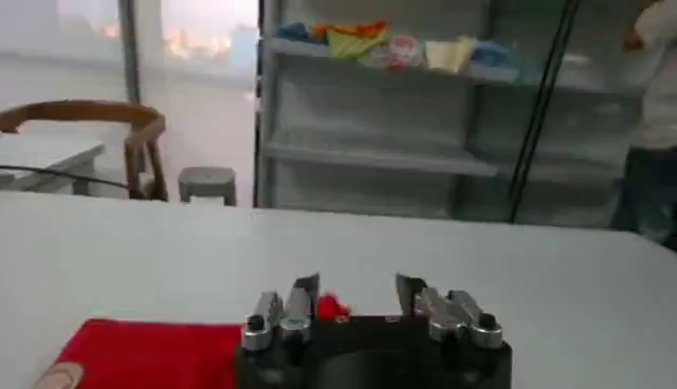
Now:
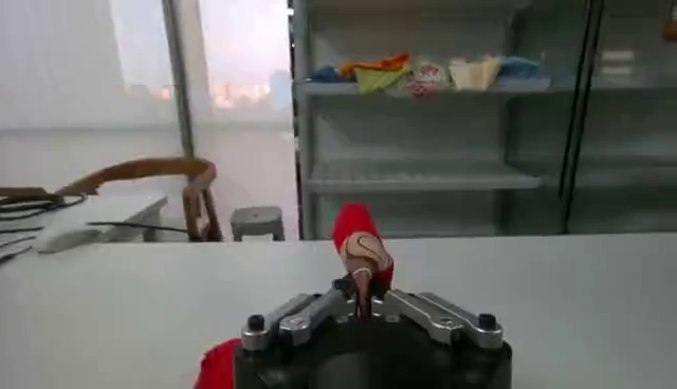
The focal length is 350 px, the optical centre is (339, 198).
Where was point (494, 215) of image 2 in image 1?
[449, 199]
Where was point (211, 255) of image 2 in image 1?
[153, 216]
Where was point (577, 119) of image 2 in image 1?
[538, 114]
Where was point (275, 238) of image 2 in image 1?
[226, 202]
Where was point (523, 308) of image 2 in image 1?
[483, 296]
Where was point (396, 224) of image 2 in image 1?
[352, 199]
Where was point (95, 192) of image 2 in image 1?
[15, 131]
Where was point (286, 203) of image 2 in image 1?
[241, 166]
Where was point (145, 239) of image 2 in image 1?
[74, 191]
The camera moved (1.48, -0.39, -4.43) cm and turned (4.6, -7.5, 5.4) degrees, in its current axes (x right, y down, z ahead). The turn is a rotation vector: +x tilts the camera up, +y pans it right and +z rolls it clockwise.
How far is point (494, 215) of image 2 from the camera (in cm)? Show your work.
Match in image 1: (449, 199)
Lens distortion: small
Without the rotation = (449, 199) rotated by (-4.6, 7.5, -5.4) degrees = (503, 215)
Parallax in x = 503 - 494 = 9 px, too small to triangulate
Depth ≈ 171.4 cm
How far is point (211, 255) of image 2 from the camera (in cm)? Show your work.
Match in image 1: (153, 216)
Lens distortion: small
Without the rotation = (153, 216) rotated by (-4.6, 7.5, -5.4) degrees = (210, 257)
Parallax in y = 257 - 255 = 2 px, too small to triangulate
Depth ≈ 61.8 cm
